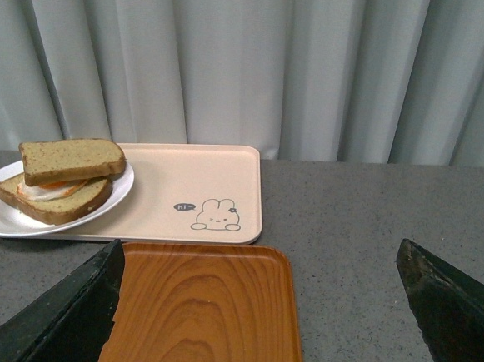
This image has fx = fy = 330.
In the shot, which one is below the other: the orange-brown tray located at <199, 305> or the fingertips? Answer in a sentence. In the shot, the orange-brown tray located at <199, 305> is below the fingertips.
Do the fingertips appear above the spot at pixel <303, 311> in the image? Yes.
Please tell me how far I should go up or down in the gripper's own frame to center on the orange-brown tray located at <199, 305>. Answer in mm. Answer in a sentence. The up/down offset of the orange-brown tray located at <199, 305> from the tool axis, in gripper coordinates, is 231 millimeters down.
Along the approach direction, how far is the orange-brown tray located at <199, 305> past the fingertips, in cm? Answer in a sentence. To be level with the orange-brown tray located at <199, 305>, the gripper must still advance 15.9 centimeters.
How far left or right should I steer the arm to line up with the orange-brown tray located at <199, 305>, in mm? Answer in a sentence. Compared with the fingertips, the orange-brown tray located at <199, 305> sits off to the side by 38 millimeters left.
